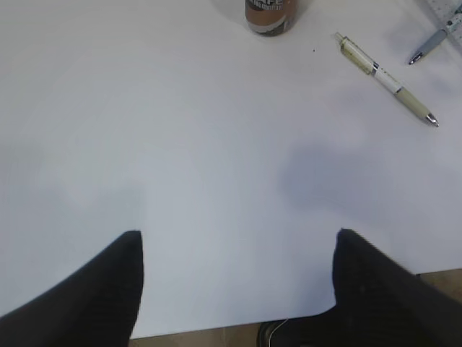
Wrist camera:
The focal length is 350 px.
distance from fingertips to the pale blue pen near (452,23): 0.414 m
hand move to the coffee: Right: 0.037 m, up: 0.079 m and forward: 0.305 m
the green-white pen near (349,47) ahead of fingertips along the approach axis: 0.316 m
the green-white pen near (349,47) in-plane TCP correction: Right: 0.126 m and up: 0.049 m
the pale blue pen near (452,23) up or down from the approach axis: Up
